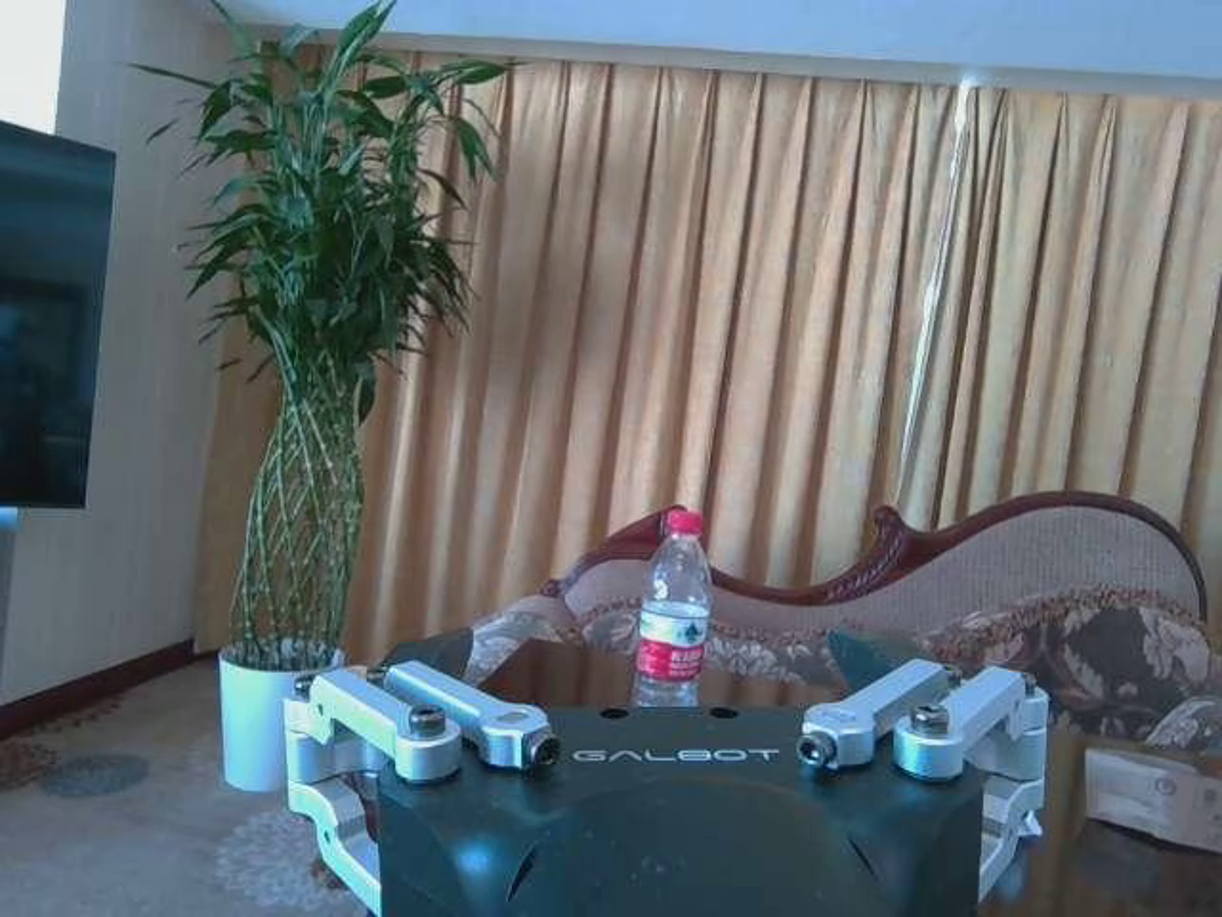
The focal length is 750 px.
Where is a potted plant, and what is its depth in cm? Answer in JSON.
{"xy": [329, 247], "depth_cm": 195.1}
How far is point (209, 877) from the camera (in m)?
1.653
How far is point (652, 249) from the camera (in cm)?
263.1
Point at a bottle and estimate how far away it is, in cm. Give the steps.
Location: (676, 606)
Edge pixels: (641, 605), (709, 614)
Span in pixels = sqrt((709 - 641)^2 + (614 - 605)^2) = 69 px
Real span ≈ 6.1 cm
Distance = focal length * real span / span in pixels = 750 * 6.1 / 69 = 66.3 cm
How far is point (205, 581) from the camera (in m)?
2.874
